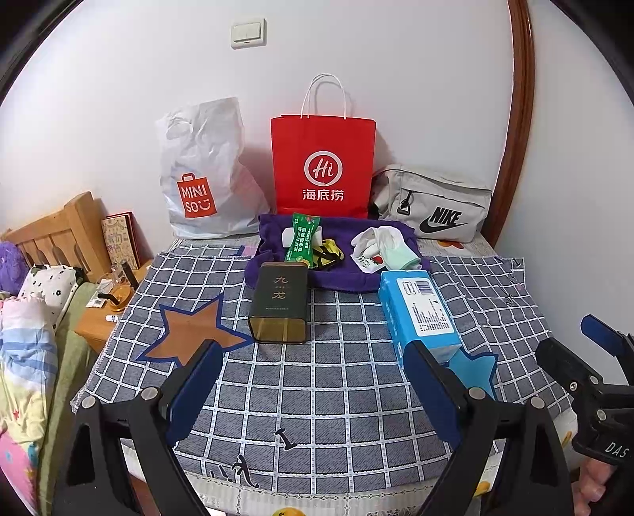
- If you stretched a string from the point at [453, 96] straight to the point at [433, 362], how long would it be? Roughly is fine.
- Approx. 0.73 metres.
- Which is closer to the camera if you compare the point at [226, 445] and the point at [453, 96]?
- The point at [226, 445].
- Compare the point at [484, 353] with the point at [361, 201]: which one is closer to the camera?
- The point at [484, 353].
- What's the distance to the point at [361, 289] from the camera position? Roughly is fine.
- Approx. 0.42 metres.
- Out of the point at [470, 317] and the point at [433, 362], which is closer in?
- The point at [433, 362].
